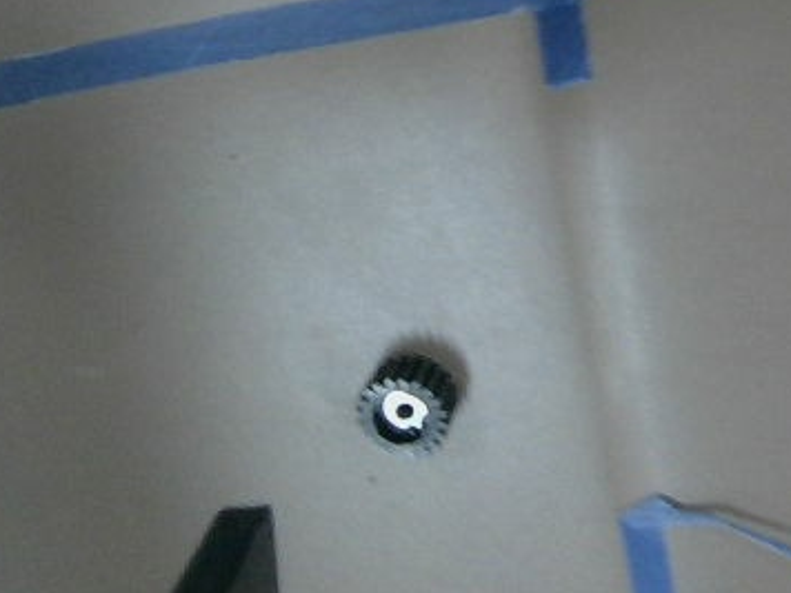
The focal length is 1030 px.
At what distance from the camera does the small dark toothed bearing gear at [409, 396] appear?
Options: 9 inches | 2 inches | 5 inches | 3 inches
9 inches
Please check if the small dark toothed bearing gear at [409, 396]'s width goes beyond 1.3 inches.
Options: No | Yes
No
